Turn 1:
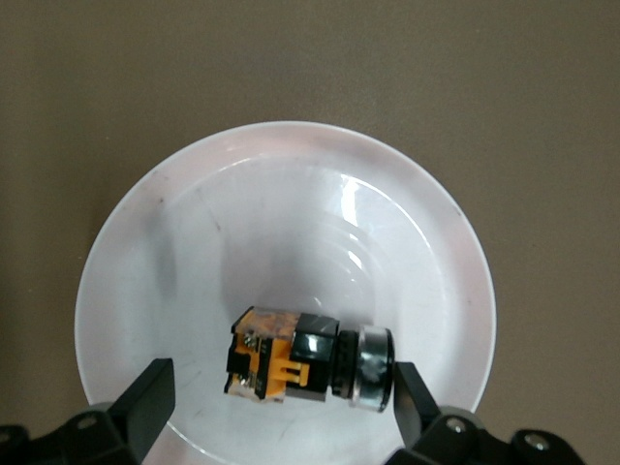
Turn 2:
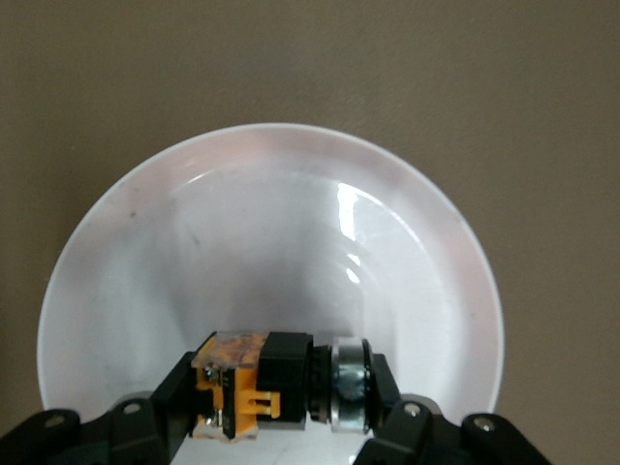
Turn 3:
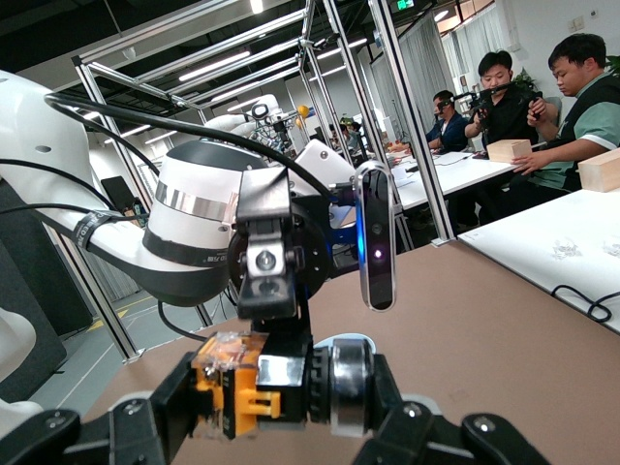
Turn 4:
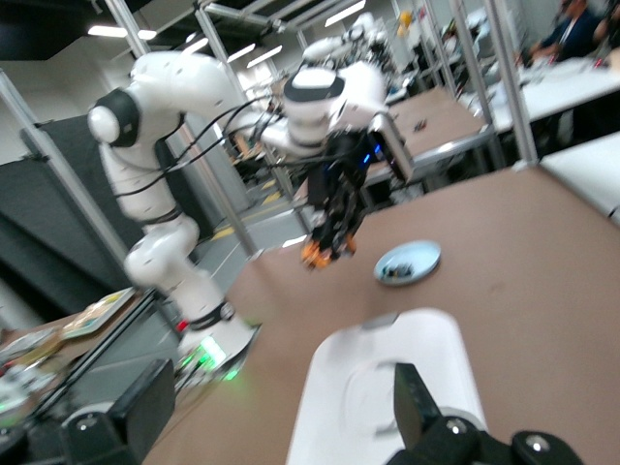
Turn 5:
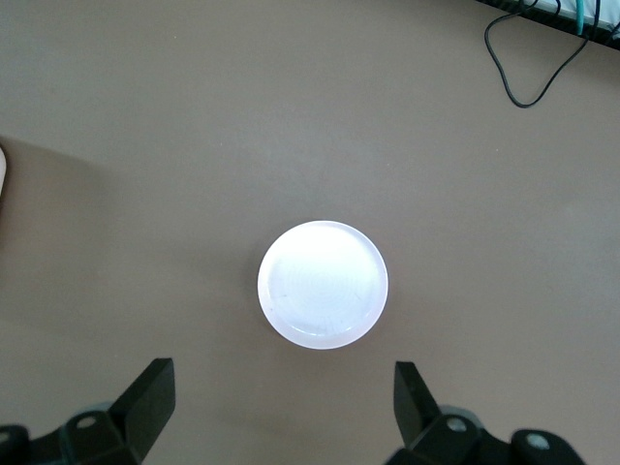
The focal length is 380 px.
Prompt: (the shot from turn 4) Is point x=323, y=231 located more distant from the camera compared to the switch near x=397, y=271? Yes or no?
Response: no

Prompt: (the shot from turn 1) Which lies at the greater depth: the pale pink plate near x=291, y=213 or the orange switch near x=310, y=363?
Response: the pale pink plate

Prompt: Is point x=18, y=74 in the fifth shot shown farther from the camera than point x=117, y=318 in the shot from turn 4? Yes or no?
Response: no

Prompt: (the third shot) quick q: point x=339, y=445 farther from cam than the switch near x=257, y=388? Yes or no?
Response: yes

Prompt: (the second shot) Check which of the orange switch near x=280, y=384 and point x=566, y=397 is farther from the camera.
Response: point x=566, y=397

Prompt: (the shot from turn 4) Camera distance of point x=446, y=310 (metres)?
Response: 0.82 meters

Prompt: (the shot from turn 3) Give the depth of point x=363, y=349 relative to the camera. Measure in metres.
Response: 0.14 meters

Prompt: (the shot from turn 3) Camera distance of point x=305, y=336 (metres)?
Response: 0.14 meters

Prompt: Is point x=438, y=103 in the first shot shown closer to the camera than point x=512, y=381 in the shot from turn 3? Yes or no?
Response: yes

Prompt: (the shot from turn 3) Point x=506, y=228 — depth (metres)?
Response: 1.17 meters

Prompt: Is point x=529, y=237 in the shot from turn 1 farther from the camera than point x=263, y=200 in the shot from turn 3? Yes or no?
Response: yes

